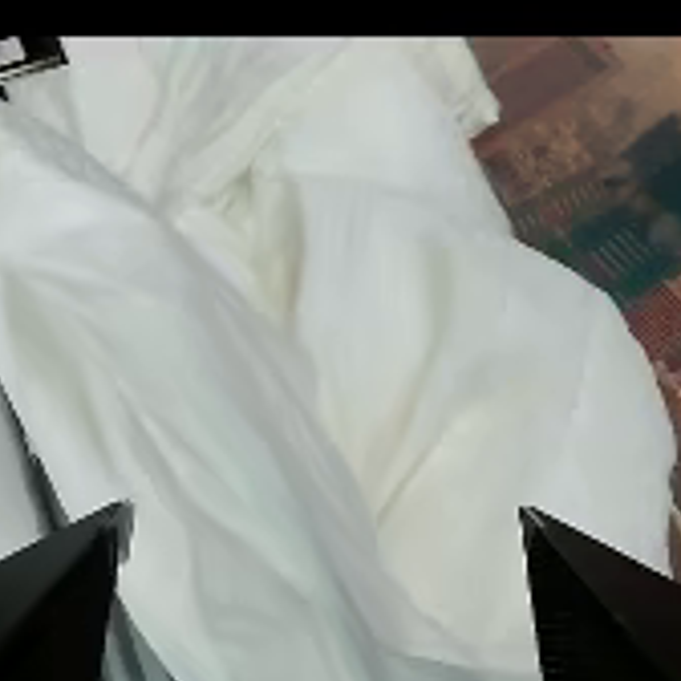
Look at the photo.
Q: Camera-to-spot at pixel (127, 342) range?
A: About 0.372 meters.
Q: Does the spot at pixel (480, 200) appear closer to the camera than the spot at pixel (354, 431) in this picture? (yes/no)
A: No
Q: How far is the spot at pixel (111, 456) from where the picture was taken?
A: Somewhere near 0.356 meters.
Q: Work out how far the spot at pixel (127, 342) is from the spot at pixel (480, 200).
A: 0.251 meters or so.
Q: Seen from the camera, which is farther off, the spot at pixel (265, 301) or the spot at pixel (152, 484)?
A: The spot at pixel (265, 301), I'd say.
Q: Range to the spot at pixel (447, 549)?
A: It's 0.463 meters away.
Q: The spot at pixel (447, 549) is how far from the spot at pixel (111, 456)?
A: roughly 0.188 meters
